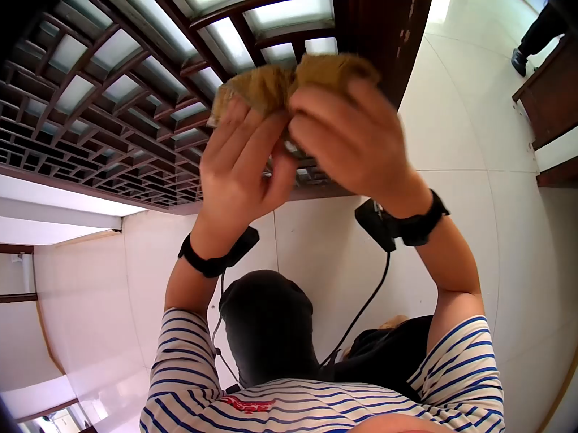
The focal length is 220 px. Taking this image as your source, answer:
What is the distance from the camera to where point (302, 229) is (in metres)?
0.699

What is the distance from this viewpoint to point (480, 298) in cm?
20.8

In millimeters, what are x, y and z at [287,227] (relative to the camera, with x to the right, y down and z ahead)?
(-3, 34, 708)

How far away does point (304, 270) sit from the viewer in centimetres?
69.5

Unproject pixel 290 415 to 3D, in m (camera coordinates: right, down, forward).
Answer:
(-0.001, 0.199, 0.156)

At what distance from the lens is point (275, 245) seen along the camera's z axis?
2.341 feet

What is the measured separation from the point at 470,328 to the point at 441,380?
7.3cm

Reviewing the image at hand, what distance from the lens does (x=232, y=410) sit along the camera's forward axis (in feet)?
0.519

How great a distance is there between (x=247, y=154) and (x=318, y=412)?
25.2cm

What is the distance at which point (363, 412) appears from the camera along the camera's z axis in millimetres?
164

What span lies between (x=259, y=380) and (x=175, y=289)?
22.1 cm

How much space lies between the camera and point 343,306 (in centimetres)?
65.7

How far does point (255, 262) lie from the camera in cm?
72.0

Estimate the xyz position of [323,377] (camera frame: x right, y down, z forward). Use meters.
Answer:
(0.077, 0.368, 0.409)

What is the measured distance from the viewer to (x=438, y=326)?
0.721 ft
